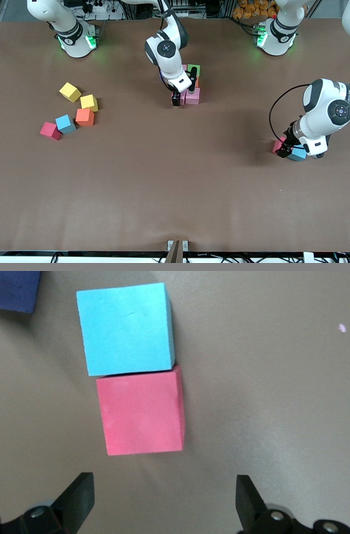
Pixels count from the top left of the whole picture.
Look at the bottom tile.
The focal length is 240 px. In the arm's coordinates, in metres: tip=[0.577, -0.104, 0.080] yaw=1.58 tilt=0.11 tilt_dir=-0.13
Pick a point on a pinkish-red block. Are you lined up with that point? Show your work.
Pinkish-red block: pixel (142, 411)
Spot straight below the gripper: (171, 439)
Offset right in the image ~ -0.018 m
Offset up in the image ~ 0.046 m
Image right, in the arm's axes = (cos(yaw), sin(yaw)) = (cos(1.58), sin(1.58)) = (-0.009, 1.000)
Image up, in the arm's axes = (-sin(yaw), cos(yaw)) = (-1.000, -0.009)
Move = offset right * image right + offset up * image up = -0.018 * (-0.009, 1.000) + 0.046 * (-1.000, -0.009) = (-0.046, -0.018) m
Goal = tip + move = (0.577, -0.104) + (-0.046, -0.018) = (0.531, -0.122) m
Length of the move = sqrt((-0.046)**2 + (-0.018)**2) = 0.049 m
Lined up (within 0.02 m)? 0.049 >= 0.02, so no
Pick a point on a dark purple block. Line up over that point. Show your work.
Dark purple block: pixel (10, 275)
Spot straight below the gripper: (171, 439)
Offset right in the image ~ -0.118 m
Offset up in the image ~ 0.151 m
Image right, in the arm's axes = (cos(yaw), sin(yaw)) = (cos(1.58), sin(1.58)) = (-0.009, 1.000)
Image up, in the arm's axes = (-sin(yaw), cos(yaw)) = (-1.000, -0.009)
Move = offset right * image right + offset up * image up = -0.118 * (-0.009, 1.000) + 0.151 * (-1.000, -0.009) = (-0.150, -0.119) m
Goal = tip + move = (0.577, -0.104) + (-0.150, -0.119) = (0.427, -0.223) m
Length of the move = sqrt((-0.150)**2 + (-0.119)**2) = 0.191 m
Lined up before the move (within 0.02 m)? 0.191 >= 0.02, so no
